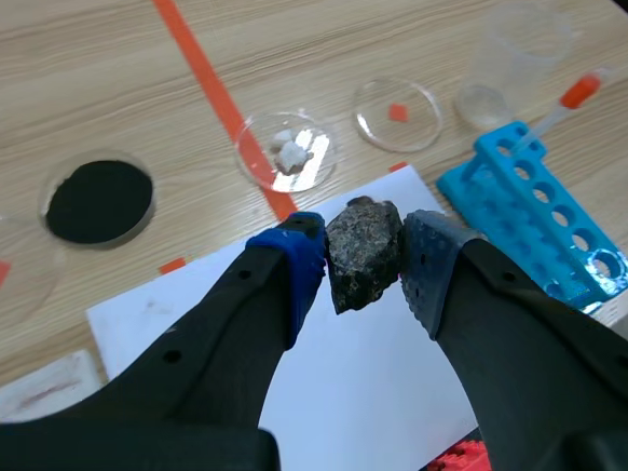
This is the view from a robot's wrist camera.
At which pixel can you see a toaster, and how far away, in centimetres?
I can't see the toaster here.
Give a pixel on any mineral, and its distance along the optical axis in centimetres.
(x=364, y=251), 14 cm
